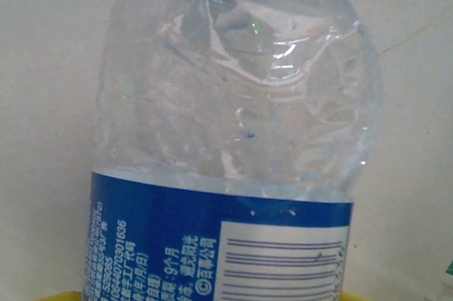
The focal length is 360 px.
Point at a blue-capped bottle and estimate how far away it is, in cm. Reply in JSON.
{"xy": [241, 98], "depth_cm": 10.1}
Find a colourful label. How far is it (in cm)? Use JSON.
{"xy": [212, 289], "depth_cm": 5.2}
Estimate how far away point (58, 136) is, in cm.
10.0
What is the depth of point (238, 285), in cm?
5.2
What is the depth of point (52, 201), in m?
0.102
